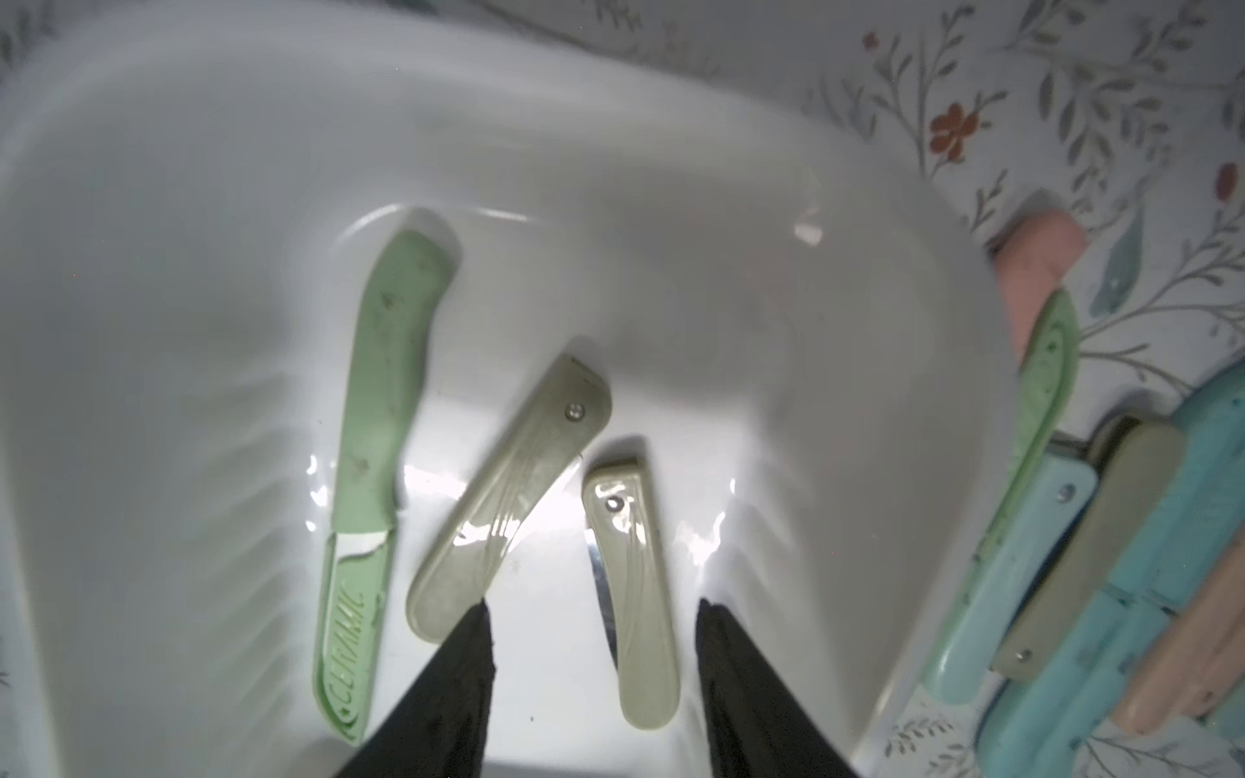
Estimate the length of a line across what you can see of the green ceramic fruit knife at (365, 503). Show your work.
Real size ≈ 15.9 cm
Edge pixels: (324, 715), (418, 231)
Size in the image = sqrt((418 - 324)^2 + (715 - 231)^2) = 493 px
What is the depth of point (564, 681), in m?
0.16
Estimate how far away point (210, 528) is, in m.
0.11
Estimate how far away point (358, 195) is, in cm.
11.4
